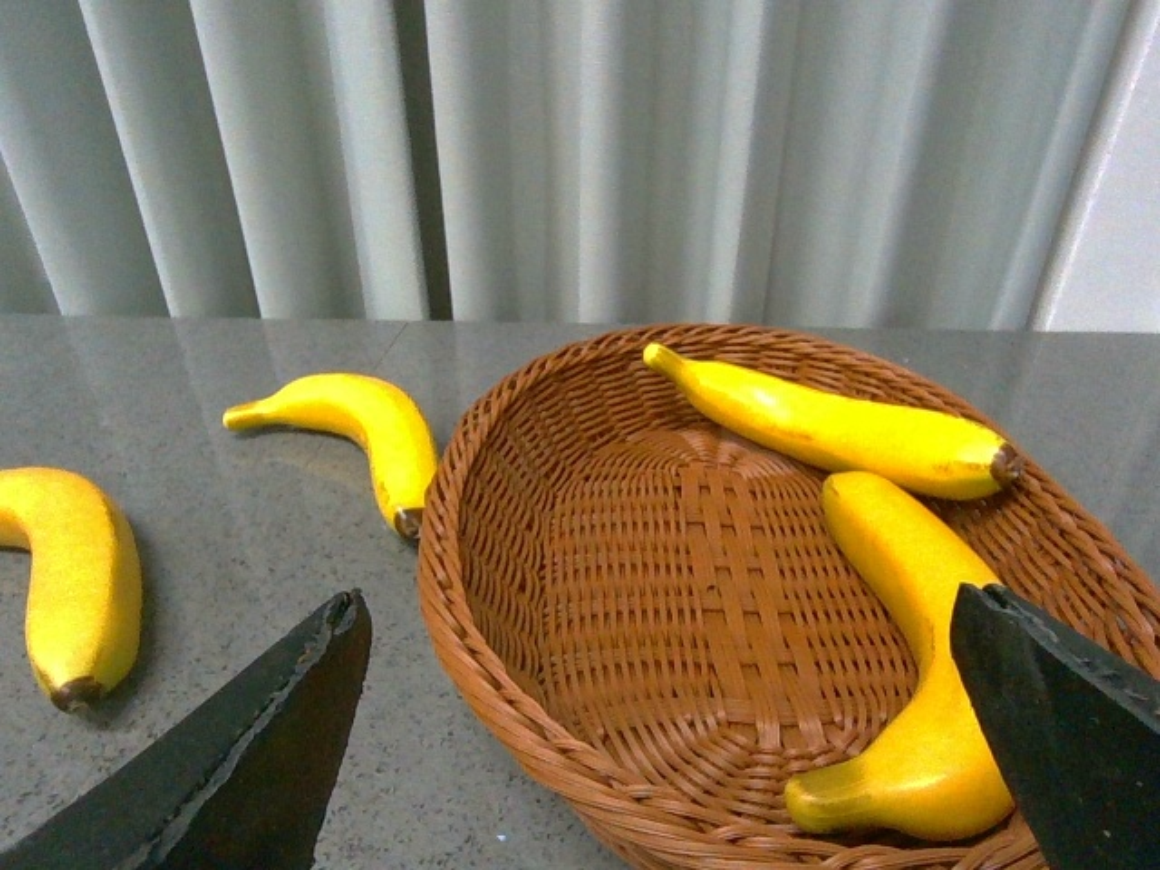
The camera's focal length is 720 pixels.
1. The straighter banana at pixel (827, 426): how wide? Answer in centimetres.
About 4.0 cm
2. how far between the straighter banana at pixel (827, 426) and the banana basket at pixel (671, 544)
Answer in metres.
About 0.102 m
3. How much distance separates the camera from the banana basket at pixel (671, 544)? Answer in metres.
About 0.347 m
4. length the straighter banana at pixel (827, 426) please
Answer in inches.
About 7.0 in
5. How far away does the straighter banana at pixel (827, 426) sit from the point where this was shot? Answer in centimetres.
About 36.7 cm
